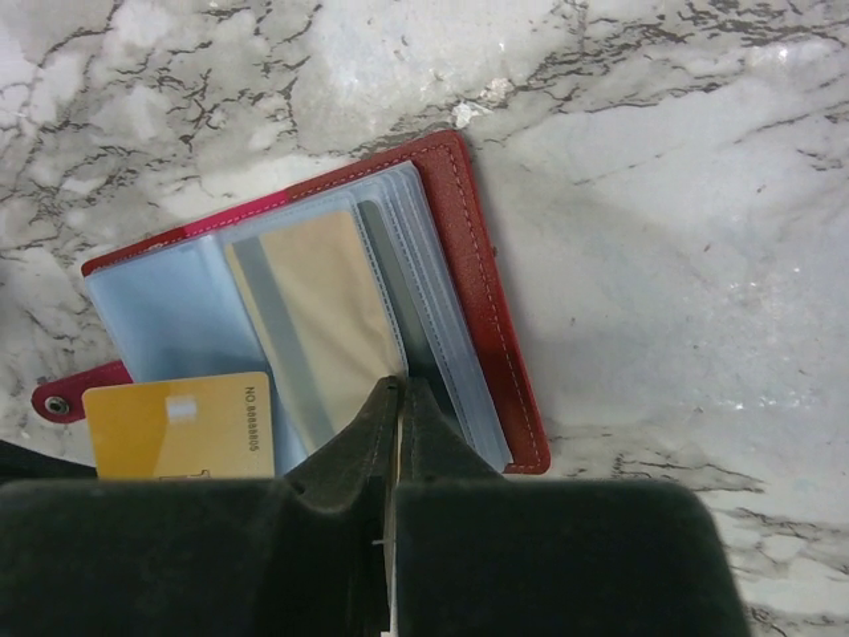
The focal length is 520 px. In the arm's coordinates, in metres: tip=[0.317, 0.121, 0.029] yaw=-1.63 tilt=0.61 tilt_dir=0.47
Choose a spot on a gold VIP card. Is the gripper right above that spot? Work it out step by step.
Gold VIP card: pixel (190, 427)
Going straight down, the gripper lands at: (431, 363)
Error right in the picture ≈ -0.070 m
Error up in the picture ≈ -0.017 m
Picture right, in the arm's axes = (cos(yaw), sin(yaw)) = (cos(-1.63), sin(-1.63)) = (-0.059, -0.998)
Picture up, in the arm's axes = (-sin(yaw), cos(yaw)) = (0.998, -0.059)
Move = error right × picture right + error up × picture up = -0.070 × (-0.059, -0.998) + (-0.017) × (0.998, -0.059) = (-0.013, 0.071) m
Target = tip + move = (0.317, 0.121) + (-0.013, 0.071) = (0.304, 0.192) m
Distance to move = √((-0.013)² + 0.071²) = 0.072 m
Lined up (within 0.02 m)? 0.072 ≥ 0.02, so no
